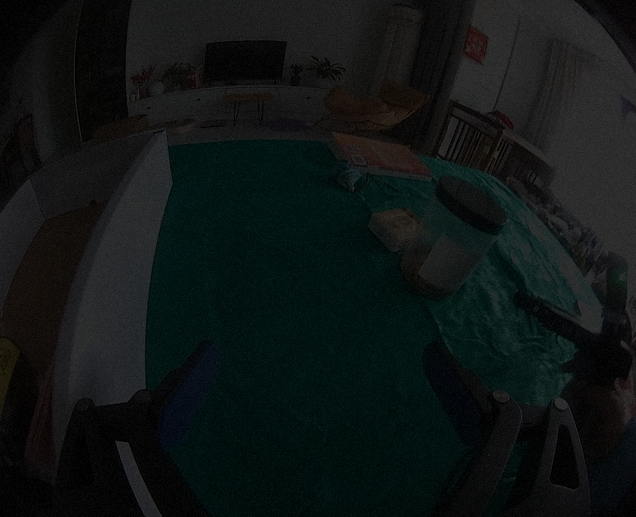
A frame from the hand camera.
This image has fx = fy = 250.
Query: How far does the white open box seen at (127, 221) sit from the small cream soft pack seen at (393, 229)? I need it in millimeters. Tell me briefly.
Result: About 303 mm apart.
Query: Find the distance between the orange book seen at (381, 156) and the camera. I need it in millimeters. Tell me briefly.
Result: About 497 mm from the camera.
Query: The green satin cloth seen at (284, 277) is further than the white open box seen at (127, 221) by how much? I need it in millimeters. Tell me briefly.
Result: I'd say 78 mm.
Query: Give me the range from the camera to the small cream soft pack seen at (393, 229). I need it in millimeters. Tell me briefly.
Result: I'd say 308 mm.
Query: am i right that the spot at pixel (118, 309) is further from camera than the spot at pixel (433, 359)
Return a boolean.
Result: True
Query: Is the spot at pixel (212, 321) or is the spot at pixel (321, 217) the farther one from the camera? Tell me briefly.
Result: the spot at pixel (321, 217)
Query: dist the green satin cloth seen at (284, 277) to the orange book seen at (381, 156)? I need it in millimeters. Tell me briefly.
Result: Around 379 mm, point to point.
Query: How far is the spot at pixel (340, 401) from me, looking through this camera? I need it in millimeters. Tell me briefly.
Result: Depth: 176 mm.
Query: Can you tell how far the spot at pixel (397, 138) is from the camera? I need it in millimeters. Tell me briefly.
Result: Somewhere near 2588 mm.
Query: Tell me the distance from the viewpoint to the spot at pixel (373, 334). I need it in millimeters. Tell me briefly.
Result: Its depth is about 227 mm.
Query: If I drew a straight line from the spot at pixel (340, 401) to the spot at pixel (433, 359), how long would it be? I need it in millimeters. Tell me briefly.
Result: Roughly 109 mm.
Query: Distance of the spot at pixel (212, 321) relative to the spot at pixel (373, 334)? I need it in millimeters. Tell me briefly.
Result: 151 mm or so.
